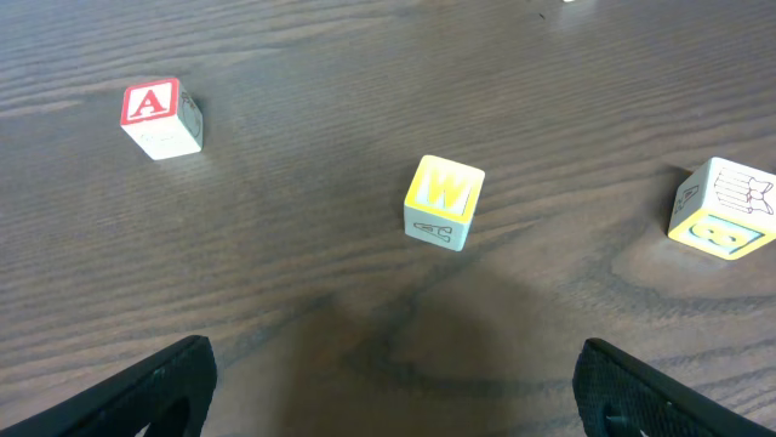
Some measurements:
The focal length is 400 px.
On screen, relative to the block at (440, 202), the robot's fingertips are lower.
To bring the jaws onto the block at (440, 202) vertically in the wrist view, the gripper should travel 3 millimetres up.
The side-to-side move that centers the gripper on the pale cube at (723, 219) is 142 millimetres right.
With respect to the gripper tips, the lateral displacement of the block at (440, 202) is 22 millimetres right.
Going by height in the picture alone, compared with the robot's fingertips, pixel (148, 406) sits lower.
